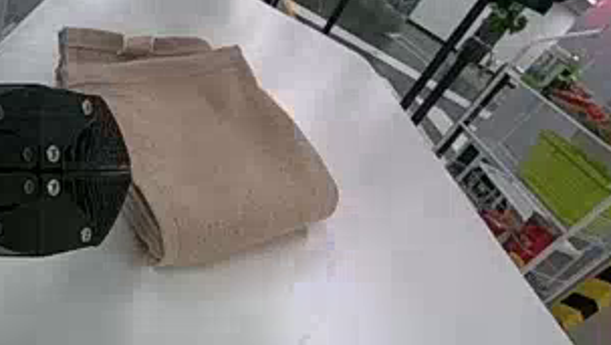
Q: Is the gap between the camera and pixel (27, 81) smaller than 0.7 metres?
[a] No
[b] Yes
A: [b]
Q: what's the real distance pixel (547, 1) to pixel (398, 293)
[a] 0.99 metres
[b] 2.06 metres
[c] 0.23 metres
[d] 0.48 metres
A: [b]
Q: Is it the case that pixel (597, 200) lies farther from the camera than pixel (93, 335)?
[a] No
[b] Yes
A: [b]
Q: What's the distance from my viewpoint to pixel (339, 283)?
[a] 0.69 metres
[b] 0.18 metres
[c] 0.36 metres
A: [c]
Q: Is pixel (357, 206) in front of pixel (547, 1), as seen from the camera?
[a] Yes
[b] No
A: [a]
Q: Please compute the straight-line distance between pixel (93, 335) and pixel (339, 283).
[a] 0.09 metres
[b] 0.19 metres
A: [b]
